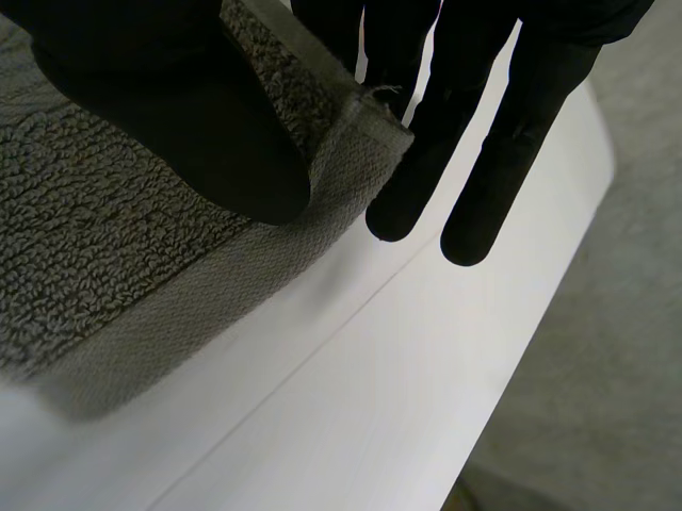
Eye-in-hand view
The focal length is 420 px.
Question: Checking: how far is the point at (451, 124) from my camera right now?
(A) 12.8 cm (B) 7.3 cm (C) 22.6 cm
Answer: A

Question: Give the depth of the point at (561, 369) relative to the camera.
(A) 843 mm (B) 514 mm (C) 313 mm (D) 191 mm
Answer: A

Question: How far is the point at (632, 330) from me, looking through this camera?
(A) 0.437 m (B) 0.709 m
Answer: B

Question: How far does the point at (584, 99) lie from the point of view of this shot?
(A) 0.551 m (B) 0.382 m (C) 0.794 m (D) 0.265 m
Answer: A

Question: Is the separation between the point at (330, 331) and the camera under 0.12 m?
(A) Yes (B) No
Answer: B

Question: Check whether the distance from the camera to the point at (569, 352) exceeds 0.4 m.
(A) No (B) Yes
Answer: B

